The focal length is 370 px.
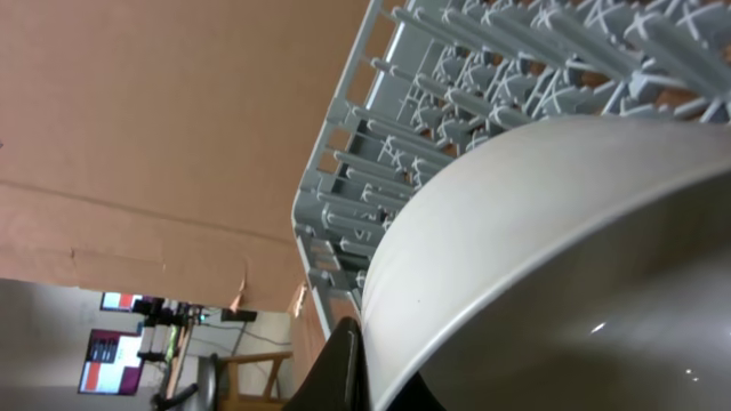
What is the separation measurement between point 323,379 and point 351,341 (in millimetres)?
16

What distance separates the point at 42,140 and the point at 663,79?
0.601 metres

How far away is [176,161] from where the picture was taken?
1.632 ft

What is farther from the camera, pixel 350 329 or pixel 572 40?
pixel 572 40

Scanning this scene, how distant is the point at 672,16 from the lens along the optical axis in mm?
192

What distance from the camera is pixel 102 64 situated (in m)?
0.427

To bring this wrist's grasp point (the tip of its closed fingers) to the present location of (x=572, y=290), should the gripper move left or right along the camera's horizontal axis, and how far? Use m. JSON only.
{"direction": "right", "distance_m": 0.074}

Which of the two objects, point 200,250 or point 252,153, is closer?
point 252,153

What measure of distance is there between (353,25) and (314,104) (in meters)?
0.116

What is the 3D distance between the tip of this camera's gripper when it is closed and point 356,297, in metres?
0.276

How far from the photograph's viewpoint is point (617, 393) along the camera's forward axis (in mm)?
130

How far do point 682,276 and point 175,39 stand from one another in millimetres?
510

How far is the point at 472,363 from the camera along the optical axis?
5.28 inches

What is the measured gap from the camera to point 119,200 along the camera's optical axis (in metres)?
0.496

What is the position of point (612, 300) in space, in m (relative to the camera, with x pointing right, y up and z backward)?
(0.088, -0.034, -0.131)

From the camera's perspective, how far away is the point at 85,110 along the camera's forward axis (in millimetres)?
441

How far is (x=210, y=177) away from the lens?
1.711 ft

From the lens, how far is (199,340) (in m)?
2.583

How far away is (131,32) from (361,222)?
344 mm

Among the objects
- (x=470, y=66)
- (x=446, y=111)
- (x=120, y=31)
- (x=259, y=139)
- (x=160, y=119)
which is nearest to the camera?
(x=470, y=66)

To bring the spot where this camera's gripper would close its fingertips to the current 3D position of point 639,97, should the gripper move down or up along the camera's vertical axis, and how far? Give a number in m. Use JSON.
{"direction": "up", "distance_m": 0.094}

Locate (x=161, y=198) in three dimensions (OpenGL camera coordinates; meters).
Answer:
(-0.284, 0.011, -0.512)

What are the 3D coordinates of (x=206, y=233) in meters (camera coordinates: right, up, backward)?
(-0.241, -0.041, -0.555)

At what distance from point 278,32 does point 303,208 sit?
0.226 m

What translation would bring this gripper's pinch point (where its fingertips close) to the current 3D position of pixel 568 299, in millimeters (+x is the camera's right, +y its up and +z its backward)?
(73, 0, -37)

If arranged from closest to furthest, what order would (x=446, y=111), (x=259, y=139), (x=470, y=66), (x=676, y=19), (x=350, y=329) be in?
(x=350, y=329) < (x=676, y=19) < (x=470, y=66) < (x=446, y=111) < (x=259, y=139)
